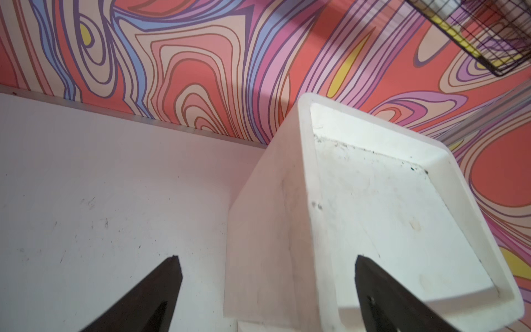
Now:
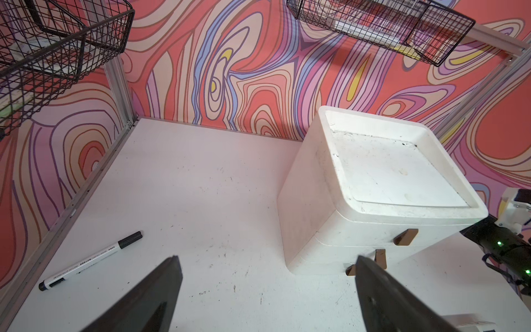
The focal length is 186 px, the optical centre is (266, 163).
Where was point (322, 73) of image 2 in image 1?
[293, 46]
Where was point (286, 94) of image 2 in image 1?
[234, 73]
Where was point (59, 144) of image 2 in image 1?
out of view
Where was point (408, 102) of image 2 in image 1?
[405, 111]
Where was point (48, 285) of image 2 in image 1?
out of view
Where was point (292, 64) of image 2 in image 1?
[242, 19]
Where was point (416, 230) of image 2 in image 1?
out of view
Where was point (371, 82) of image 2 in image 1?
[365, 75]
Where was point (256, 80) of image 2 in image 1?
[174, 39]
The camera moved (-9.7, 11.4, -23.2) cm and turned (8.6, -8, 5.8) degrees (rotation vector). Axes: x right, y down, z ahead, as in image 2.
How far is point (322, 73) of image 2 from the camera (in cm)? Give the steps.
Same point in image 1: (293, 46)
Lens distortion: small, but non-square pixels can throw off triangulation
Depth: about 61.5 cm
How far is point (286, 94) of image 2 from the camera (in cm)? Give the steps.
Same point in image 1: (234, 73)
Lens distortion: small, but non-square pixels can throw off triangulation
Depth: about 64.8 cm
